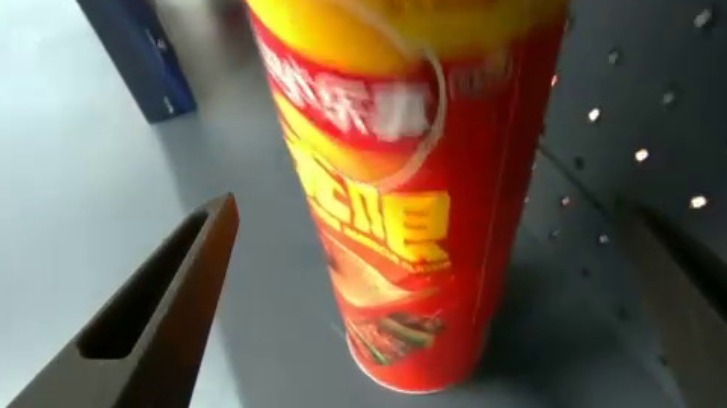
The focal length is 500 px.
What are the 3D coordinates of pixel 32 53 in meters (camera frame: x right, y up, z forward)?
(-0.294, 0.134, 0.470)

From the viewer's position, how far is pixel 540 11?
0.259 feet

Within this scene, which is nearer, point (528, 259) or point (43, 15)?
point (528, 259)

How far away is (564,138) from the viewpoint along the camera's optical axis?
7.84 inches

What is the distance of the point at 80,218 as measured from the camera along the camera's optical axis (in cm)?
32.8

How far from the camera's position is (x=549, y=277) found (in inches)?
9.96

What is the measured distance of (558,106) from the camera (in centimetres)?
19.4

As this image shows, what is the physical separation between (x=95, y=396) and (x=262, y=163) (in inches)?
10.82

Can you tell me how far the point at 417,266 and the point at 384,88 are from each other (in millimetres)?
58

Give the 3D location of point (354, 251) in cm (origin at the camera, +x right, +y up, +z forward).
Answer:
(-0.2, -1.2, 12.9)

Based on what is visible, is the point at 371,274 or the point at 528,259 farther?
the point at 528,259

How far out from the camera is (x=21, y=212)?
338mm

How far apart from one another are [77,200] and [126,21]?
0.120 m

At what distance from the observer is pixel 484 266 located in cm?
13.6

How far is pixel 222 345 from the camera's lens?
255 mm

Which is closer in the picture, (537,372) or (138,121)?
(537,372)

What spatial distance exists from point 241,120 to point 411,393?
0.234 m

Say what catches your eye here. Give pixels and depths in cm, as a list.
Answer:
- can [401,182]: 10.2 cm
